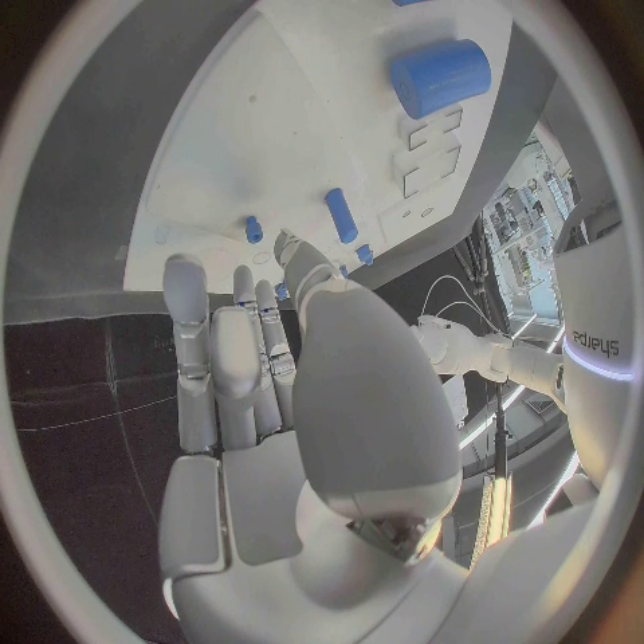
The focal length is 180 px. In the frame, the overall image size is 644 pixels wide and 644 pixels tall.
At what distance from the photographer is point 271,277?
10.82 inches

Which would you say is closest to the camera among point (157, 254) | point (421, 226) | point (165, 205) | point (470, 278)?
point (165, 205)

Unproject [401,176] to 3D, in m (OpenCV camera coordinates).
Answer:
(0.083, -0.112, 0.140)

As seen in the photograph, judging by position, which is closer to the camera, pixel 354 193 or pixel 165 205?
pixel 165 205

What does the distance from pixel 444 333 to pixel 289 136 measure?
40.5cm

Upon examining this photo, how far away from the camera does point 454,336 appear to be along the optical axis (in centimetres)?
34.0

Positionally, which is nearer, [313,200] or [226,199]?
[226,199]

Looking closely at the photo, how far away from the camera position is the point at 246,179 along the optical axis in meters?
0.11

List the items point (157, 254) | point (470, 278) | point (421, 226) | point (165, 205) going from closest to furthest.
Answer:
point (165, 205), point (157, 254), point (421, 226), point (470, 278)

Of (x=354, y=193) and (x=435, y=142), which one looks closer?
(x=435, y=142)

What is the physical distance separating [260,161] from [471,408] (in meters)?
1.57

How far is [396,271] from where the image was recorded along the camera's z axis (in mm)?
624

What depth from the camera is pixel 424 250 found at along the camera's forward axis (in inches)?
19.27

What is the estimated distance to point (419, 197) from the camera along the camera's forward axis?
203 mm

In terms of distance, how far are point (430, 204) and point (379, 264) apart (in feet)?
0.76

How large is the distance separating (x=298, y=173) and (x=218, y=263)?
123 millimetres

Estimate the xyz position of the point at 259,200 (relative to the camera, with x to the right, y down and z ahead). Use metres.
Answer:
(-0.047, -0.081, 0.134)

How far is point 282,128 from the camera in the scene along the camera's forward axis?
0.286 feet

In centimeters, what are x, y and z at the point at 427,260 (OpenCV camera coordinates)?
(48.7, -21.2, 68.3)

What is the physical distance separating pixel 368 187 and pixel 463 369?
414 millimetres

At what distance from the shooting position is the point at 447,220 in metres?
0.32

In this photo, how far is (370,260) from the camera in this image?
313mm
